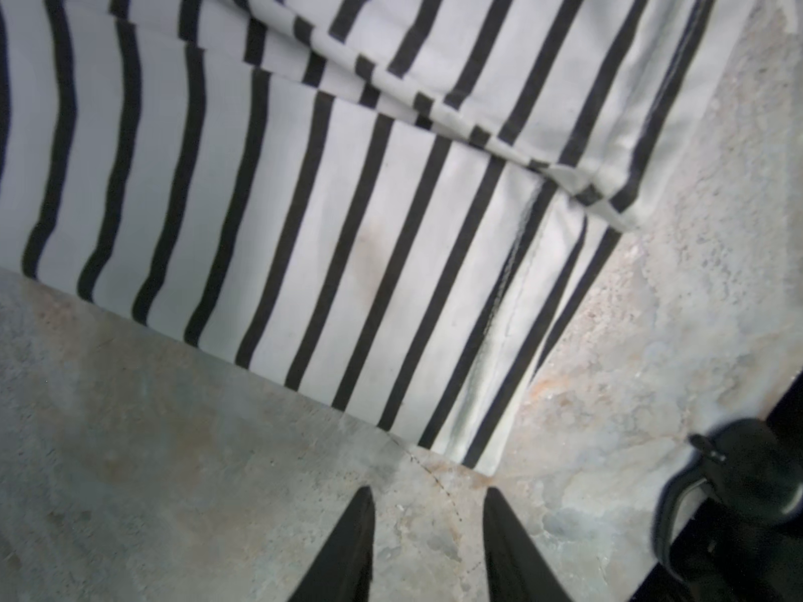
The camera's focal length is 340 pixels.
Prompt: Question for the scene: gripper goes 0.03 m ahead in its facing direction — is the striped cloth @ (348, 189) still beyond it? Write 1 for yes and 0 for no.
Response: 1

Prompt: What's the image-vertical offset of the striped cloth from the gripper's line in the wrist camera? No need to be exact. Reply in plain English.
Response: It's 0.07 m up.

